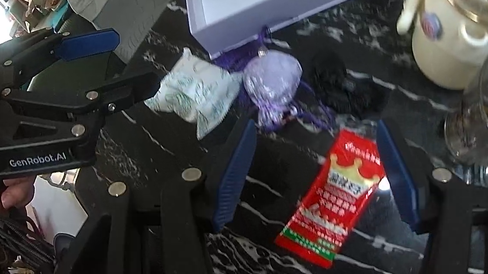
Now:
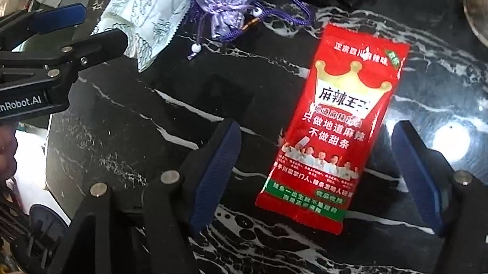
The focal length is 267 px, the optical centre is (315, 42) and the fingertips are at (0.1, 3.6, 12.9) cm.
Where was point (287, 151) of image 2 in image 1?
[302, 211]
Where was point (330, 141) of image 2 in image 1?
[332, 209]
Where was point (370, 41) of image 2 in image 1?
[371, 146]
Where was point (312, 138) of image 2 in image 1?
[321, 205]
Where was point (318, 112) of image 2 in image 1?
[327, 189]
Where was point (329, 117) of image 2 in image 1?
[334, 193]
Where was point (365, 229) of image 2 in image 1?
[346, 267]
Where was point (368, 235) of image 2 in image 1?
[348, 272]
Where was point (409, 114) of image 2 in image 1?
[388, 198]
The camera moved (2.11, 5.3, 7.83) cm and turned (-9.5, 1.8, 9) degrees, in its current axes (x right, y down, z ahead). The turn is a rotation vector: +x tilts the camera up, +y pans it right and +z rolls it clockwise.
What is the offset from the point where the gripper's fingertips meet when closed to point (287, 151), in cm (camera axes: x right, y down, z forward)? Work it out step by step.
In image 1: (302, 211)
Lens distortion: too large to triangulate
Estimated depth ≈ 16.0 cm
Right of the camera ≈ -1.8 cm
Down from the camera ≈ 7.0 cm
Offset = (right, down, depth) - fingertips = (-1.8, 7.0, 16.0) - (0.1, 3.6, 12.9) = (-1.9, 3.4, 3.1) cm
Between the fingers? no
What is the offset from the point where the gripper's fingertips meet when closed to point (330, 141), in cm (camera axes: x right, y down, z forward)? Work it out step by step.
In image 1: (332, 209)
Lens distortion: too large to triangulate
Estimated depth ≈ 16.0 cm
Right of the camera ≈ 0.9 cm
Down from the camera ≈ 6.3 cm
Offset = (right, down, depth) - fingertips = (0.9, 6.3, 16.0) - (0.1, 3.6, 12.9) = (0.8, 2.7, 3.1) cm
Between the fingers? no
